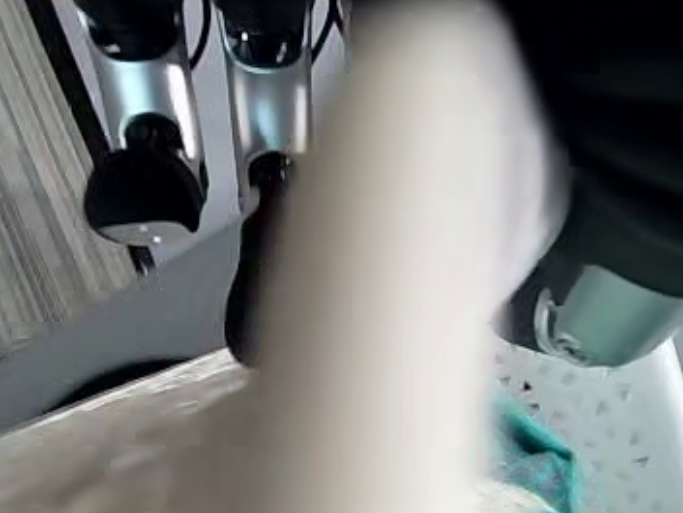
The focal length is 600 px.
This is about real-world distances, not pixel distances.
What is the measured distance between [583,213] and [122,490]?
4.39 inches

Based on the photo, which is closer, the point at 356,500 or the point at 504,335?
the point at 356,500

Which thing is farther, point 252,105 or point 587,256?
point 252,105

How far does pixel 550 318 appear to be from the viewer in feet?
0.323

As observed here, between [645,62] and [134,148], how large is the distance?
0.323 ft

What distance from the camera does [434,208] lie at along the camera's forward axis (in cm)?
5.9

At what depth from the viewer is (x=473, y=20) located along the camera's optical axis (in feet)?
0.211

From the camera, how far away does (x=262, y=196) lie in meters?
0.124

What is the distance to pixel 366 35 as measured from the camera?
0.064m

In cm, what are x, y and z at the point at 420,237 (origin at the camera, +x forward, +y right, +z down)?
(5.9, 0.8, -0.2)

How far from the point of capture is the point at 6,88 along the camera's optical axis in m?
1.047

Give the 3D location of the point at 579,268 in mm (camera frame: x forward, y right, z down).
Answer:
(87, 35, 2)

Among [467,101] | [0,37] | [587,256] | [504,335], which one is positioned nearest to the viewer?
[467,101]

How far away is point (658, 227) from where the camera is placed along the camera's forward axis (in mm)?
71

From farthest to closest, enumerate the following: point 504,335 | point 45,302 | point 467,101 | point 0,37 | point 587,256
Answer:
point 0,37 → point 45,302 → point 504,335 → point 587,256 → point 467,101

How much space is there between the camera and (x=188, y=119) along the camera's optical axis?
0.437 ft

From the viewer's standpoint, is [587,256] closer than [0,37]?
Yes

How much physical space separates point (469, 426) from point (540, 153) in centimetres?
3.3

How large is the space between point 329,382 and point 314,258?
0.043 ft

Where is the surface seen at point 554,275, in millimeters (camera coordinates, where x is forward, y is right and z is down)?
(92, 33, 3)

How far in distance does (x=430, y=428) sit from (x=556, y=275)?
1.54 inches

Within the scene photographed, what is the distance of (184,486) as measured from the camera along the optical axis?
0.382 ft
